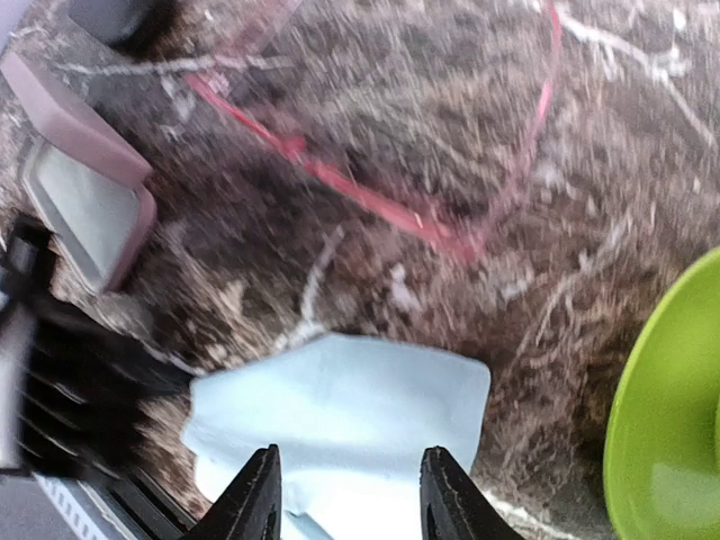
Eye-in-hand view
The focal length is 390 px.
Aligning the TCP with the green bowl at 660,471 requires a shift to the right.
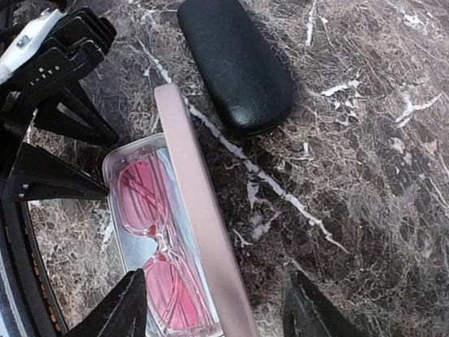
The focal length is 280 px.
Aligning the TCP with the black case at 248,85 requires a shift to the right.
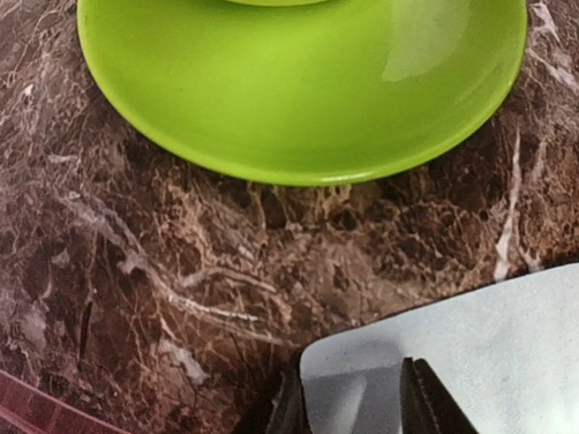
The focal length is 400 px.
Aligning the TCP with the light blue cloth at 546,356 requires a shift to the right.
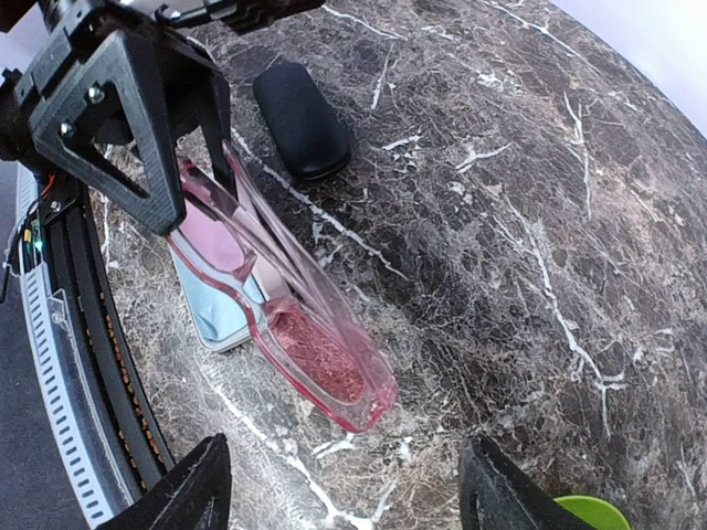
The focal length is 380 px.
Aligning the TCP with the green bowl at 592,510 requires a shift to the right.
